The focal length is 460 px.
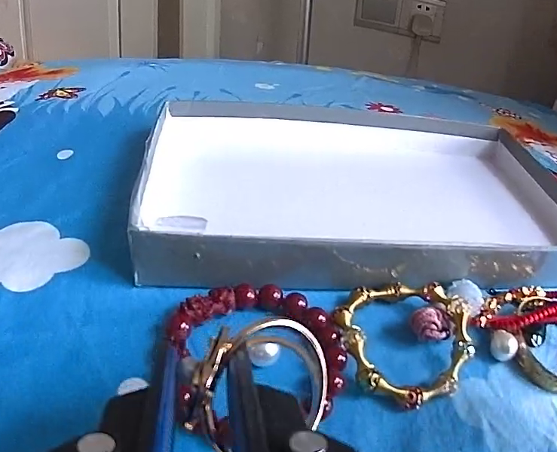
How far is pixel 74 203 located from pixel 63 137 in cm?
10.5

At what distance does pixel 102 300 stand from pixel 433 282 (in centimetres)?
16.3

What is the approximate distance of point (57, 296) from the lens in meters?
0.20

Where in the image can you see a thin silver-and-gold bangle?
[299,350]

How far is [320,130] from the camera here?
13.80 inches

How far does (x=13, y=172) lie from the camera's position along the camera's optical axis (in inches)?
11.30

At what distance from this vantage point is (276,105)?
0.34 m

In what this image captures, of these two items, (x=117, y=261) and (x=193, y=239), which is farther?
(x=117, y=261)

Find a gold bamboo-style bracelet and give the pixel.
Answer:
[408, 350]

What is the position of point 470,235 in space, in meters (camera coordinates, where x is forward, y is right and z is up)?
(0.279, 0.123, -0.005)

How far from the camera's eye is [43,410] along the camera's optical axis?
14.8 centimetres

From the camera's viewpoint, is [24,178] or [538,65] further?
[538,65]

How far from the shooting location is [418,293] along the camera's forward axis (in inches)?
8.69

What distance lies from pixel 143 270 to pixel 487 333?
170mm

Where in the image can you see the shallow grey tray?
(356, 267)

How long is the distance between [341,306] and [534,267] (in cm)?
11.8

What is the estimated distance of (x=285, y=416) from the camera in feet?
0.29

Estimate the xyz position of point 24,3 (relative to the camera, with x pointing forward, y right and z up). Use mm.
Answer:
(807, -524, 491)

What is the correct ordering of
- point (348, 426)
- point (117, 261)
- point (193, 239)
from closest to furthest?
1. point (348, 426)
2. point (193, 239)
3. point (117, 261)

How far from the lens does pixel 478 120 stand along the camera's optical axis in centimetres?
48.4
